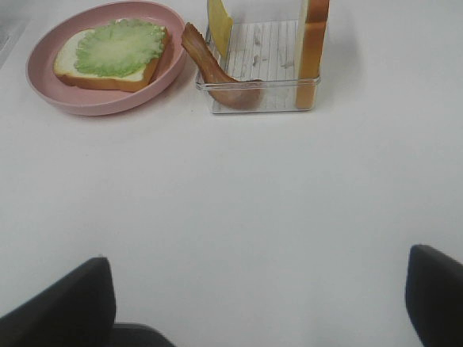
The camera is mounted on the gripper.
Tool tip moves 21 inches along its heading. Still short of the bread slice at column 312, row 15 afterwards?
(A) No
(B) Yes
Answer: (A) No
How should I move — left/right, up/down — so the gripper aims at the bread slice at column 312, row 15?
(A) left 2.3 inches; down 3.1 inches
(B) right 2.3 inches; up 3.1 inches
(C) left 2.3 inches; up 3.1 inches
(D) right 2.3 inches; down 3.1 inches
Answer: (B) right 2.3 inches; up 3.1 inches
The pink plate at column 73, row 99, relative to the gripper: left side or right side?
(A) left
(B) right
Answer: (A) left
